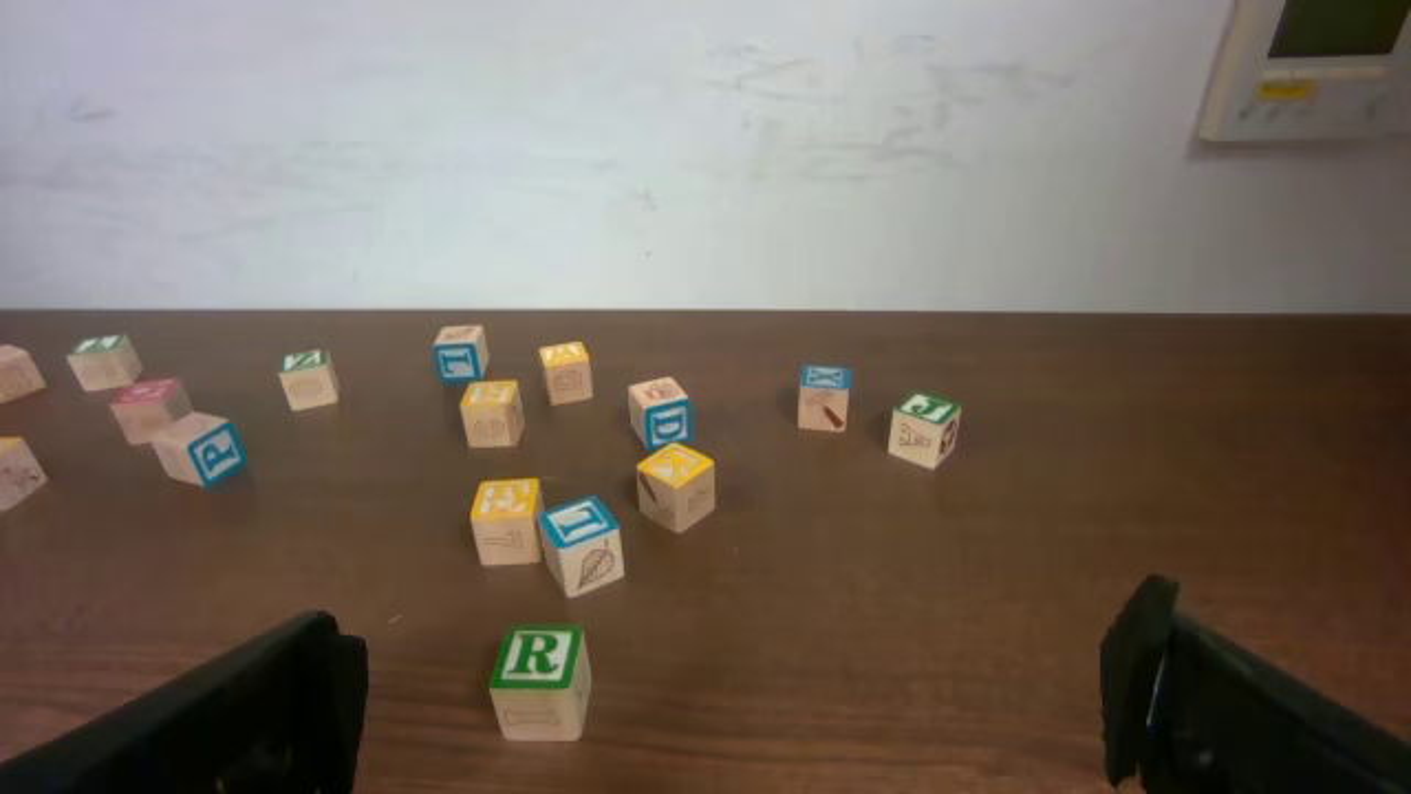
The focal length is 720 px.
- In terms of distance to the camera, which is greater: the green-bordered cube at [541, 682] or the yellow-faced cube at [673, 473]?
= yellow-faced cube
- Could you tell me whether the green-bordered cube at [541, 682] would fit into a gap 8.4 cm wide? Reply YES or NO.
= YES
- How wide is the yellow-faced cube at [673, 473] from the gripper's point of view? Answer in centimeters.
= 4.1
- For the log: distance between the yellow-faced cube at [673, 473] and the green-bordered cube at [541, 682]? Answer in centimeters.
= 13.5
